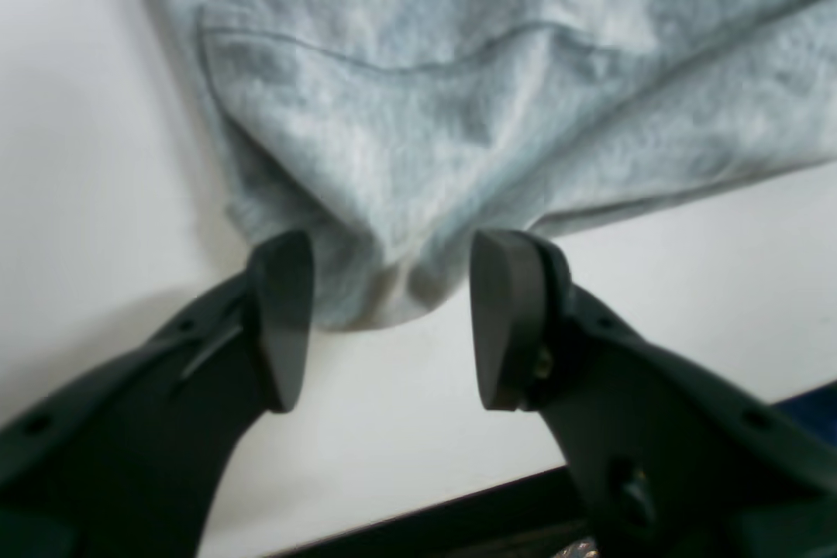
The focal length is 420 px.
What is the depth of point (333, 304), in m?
0.160
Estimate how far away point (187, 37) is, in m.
0.150
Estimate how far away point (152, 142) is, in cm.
16.7
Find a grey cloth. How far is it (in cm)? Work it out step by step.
Position in the image: (424, 118)
Edge pixels: (225, 164), (811, 164)
Size in the image = 811 - 225 = 586 px
True size ≈ 21.4 cm
Distance = focal length · true size / size in the image = 420 · 21.4 / 586 = 15.3 cm
